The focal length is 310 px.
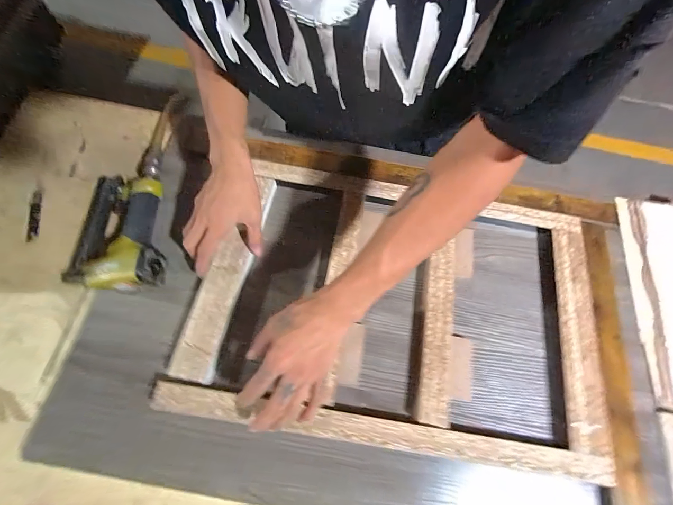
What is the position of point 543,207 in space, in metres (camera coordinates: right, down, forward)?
(0.356, -0.077, 0.540)

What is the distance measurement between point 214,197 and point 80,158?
0.358 m

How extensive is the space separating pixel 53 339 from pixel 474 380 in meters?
0.595

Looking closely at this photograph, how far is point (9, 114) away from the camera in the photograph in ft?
2.070

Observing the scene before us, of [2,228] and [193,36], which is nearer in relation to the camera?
[193,36]

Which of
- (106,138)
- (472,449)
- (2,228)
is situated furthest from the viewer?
(106,138)

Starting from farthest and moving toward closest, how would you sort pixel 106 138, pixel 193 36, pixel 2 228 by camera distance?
pixel 106 138
pixel 2 228
pixel 193 36

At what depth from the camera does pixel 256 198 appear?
16.89 inches

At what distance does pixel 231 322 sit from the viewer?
0.443m

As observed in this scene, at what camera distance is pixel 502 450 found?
1.280 feet

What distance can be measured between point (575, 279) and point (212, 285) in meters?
0.546

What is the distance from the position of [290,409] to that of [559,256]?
46.4 cm

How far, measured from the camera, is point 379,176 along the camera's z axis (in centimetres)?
54.3

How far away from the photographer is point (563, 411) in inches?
16.45

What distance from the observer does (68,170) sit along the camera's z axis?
563mm

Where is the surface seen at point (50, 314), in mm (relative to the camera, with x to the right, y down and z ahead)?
(-414, 90, 454)

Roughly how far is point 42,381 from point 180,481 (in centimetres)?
23.0

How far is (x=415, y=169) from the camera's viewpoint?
0.532 m

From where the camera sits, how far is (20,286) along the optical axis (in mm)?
497

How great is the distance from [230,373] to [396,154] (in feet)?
1.429

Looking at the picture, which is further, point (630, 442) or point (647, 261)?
point (647, 261)

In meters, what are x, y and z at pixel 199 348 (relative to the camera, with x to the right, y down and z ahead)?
(-0.182, 0.127, 0.416)

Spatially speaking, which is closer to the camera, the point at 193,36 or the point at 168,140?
the point at 193,36
